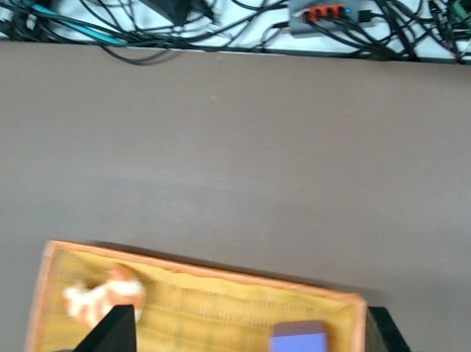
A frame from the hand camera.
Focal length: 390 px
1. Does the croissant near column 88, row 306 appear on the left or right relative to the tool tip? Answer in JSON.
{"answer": "left"}
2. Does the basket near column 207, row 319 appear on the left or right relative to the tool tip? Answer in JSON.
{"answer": "left"}
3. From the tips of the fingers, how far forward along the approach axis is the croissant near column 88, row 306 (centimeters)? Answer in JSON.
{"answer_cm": 31.9}
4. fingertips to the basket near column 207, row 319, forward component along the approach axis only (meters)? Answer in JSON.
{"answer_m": 0.342}
